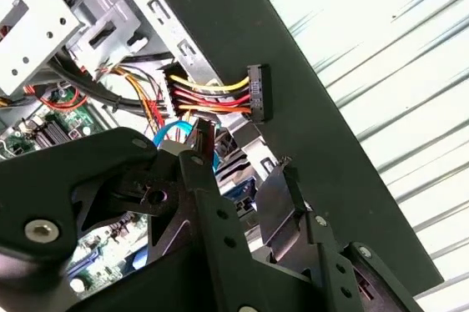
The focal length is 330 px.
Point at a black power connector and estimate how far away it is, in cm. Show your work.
Position in the image: (257, 90)
Opposite edges: (258, 64), (262, 121)
Size in pixels = √((262 − 258)² + (121 − 64)²) = 57 px
True size ≈ 2.4 cm
Depth = focal length × true size / size in pixels = 330 × 2.4 / 57 = 13.9 cm
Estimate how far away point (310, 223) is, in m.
0.12
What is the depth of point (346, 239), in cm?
17.4
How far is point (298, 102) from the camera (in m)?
0.15
